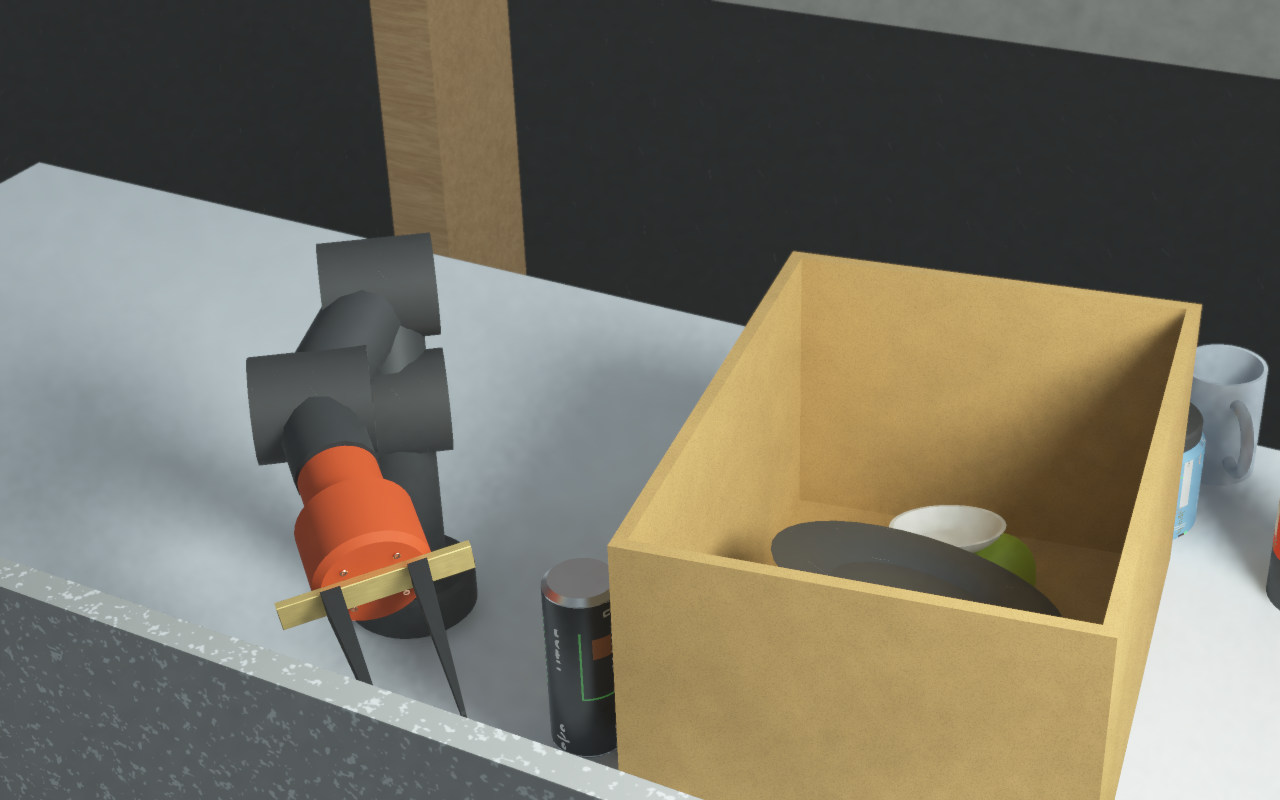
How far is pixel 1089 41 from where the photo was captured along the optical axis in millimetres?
4659

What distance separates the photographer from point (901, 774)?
1228 mm

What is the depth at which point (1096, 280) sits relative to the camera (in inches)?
146.91

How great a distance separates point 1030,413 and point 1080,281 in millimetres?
2274

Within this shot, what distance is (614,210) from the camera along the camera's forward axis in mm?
4047

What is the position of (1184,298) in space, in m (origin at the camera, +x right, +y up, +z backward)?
(0.976, 0.182, -3.662)

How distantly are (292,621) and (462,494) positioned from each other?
42.2 centimetres

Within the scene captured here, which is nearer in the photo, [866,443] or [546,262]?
[866,443]

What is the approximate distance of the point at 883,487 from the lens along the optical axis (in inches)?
63.17

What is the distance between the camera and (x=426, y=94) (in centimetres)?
322.0

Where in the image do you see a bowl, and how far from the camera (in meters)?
[953,525], 1.498 meters

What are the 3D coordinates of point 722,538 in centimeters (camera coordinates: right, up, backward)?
(5.8, -9.7, -142.9)

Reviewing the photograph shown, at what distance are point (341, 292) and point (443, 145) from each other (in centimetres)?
189.5

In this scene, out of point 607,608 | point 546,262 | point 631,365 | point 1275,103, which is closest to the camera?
point 607,608

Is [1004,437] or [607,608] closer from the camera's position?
[607,608]

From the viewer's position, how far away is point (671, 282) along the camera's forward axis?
12.398ft

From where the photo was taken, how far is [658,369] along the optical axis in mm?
1828

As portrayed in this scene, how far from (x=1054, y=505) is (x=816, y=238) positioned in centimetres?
238.6
